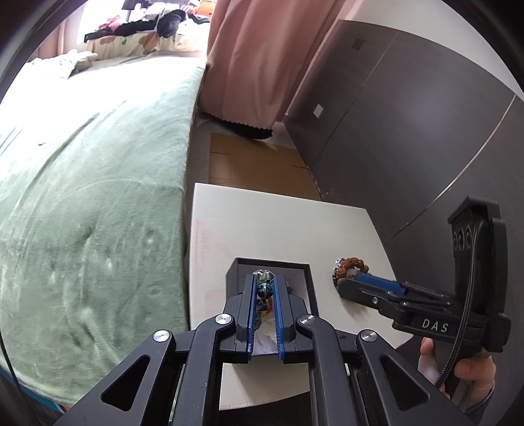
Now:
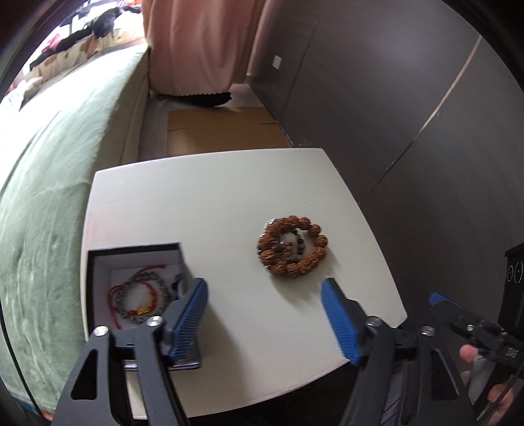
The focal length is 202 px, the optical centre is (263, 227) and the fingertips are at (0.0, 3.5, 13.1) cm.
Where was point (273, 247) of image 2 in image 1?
[346, 277]
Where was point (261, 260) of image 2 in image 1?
[335, 285]
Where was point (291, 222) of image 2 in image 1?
[355, 261]
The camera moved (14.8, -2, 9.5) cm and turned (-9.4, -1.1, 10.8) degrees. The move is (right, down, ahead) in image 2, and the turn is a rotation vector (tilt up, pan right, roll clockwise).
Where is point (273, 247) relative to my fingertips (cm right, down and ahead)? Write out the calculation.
Match in image 1: (346, 277)
Lens distortion: too large to triangulate
Depth by eye ≈ 23.8 cm
Right of the camera = (x - centre x) × depth / focal length = (273 - 263) × 23.8 / 202 = 1.2 cm
Down from the camera = (y - centre y) × depth / focal length = (247 - 227) × 23.8 / 202 = 2.4 cm
Offset = (right, down, depth) - fingertips = (1.2, 2.4, 23.8) - (0.0, 3.5, 13.1) = (1.2, -1.1, 10.7) cm
If I closed now, would that point be between the fingertips? no
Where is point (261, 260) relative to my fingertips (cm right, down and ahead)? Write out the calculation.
Match in image 1: (335, 285)
Lens distortion: too large to triangulate
Depth by eye ≈ 23.0 cm
Right of the camera = (x - centre x) × depth / focal length = (261 - 263) × 23.0 / 202 = -0.2 cm
Down from the camera = (y - centre y) × depth / focal length = (260 - 227) × 23.0 / 202 = 3.8 cm
Offset = (right, down, depth) - fingertips = (-0.2, 3.8, 23.0) - (0.0, 3.5, 13.1) = (-0.2, 0.3, 9.9) cm
If I closed now, would that point be between the fingertips? no
